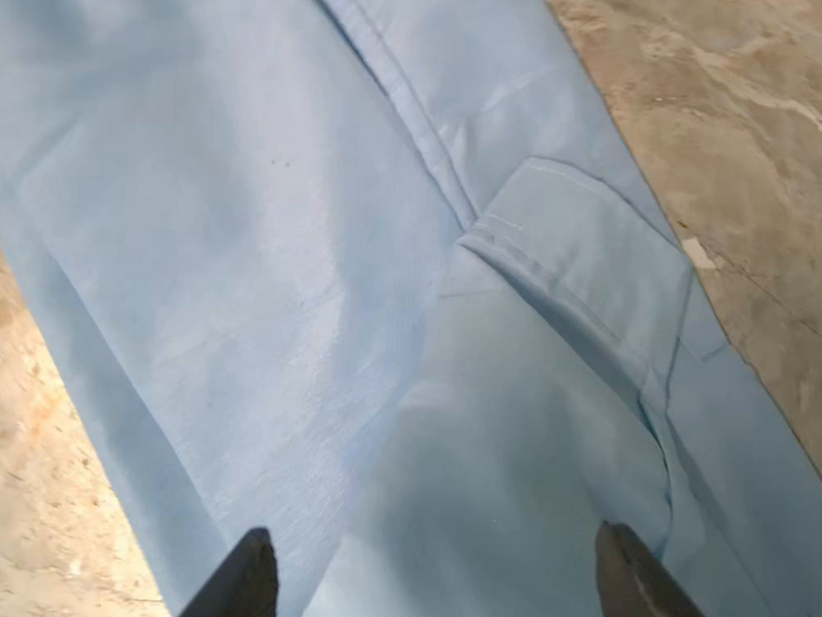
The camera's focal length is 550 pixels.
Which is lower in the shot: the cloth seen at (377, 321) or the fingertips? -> the fingertips
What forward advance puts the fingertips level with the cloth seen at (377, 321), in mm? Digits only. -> 133
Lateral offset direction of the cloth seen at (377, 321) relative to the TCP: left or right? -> left
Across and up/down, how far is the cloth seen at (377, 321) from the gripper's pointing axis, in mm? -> 21 left / 46 down
